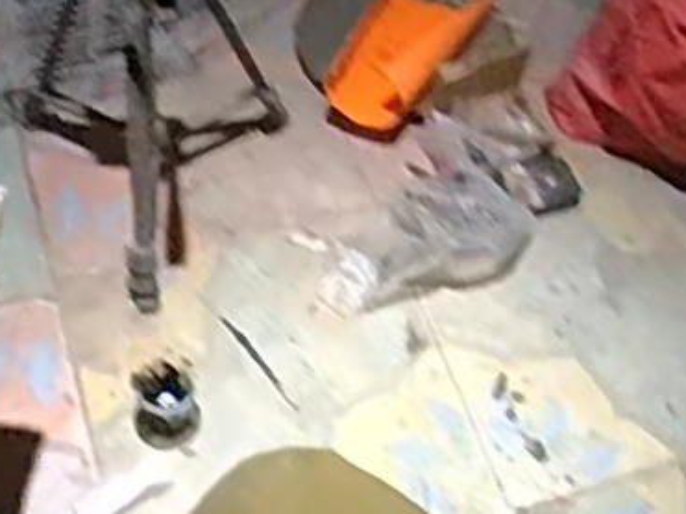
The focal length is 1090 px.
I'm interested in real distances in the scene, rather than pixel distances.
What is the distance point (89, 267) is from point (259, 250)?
0.660ft

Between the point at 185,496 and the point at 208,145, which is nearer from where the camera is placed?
the point at 185,496

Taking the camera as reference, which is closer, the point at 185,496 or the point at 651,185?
the point at 185,496

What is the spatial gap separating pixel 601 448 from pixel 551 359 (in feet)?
0.360

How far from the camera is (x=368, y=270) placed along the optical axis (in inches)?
49.26

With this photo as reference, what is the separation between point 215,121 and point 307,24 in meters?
0.197

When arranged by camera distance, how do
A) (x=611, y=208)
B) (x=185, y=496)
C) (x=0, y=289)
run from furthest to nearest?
1. (x=611, y=208)
2. (x=0, y=289)
3. (x=185, y=496)

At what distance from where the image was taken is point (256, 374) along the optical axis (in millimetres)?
1192

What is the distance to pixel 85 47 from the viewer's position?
1.266 metres

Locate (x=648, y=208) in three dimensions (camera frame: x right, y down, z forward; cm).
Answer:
(37.6, -6.1, 138.4)

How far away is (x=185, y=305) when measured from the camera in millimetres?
1234

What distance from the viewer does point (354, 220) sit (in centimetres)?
129.0

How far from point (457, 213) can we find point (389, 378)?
0.205 meters

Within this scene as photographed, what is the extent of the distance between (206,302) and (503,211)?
14.24 inches

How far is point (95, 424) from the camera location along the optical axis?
45.71 inches

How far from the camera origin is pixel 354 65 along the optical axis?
138.6cm

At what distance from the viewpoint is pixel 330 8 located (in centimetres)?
147.7

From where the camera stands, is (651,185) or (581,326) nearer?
(581,326)

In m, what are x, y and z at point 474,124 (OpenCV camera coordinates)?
(0.157, -0.159, 1.326)

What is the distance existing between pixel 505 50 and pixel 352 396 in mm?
498

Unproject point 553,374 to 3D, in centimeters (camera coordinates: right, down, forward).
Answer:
(23.2, 12.9, 123.0)

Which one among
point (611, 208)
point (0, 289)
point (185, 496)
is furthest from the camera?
point (611, 208)

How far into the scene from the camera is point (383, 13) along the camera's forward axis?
1467 mm
